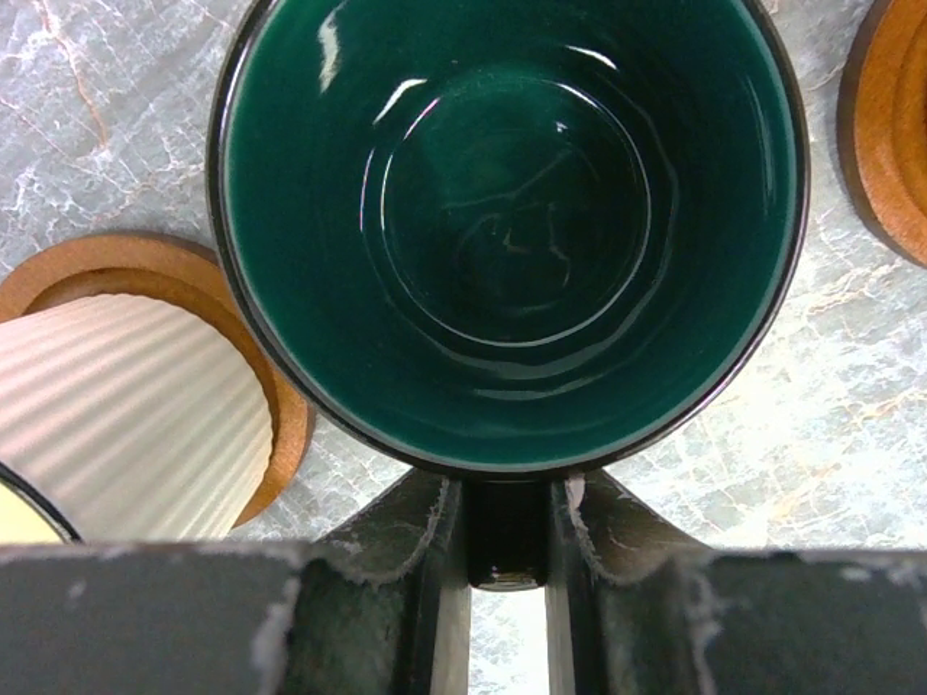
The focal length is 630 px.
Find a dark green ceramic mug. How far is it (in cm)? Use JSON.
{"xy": [509, 173], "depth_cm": 12.9}
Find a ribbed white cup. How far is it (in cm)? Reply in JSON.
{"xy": [103, 391], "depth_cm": 14.3}
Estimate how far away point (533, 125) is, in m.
0.126
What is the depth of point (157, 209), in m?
0.198
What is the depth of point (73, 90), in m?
0.187
